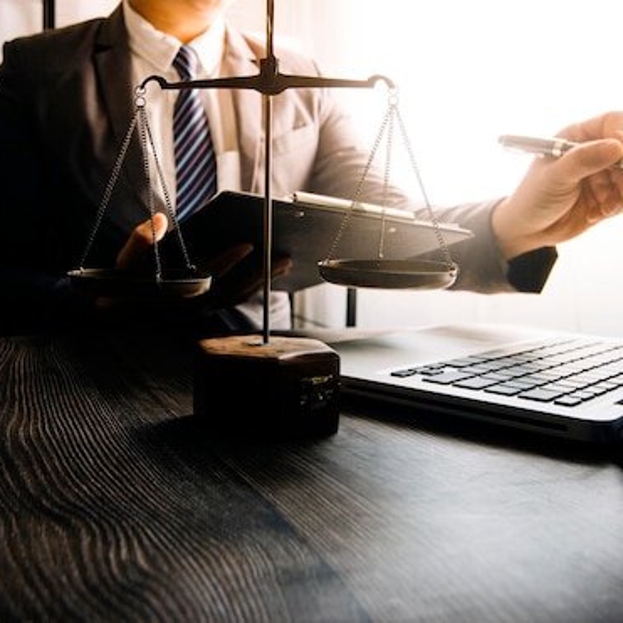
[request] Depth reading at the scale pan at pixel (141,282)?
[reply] about 586 millimetres
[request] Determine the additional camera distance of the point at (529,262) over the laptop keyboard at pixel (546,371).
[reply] about 368 millimetres
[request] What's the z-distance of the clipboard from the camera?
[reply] about 793 millimetres
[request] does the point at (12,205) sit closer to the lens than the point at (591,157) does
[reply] no
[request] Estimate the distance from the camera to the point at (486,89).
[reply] about 1576 millimetres
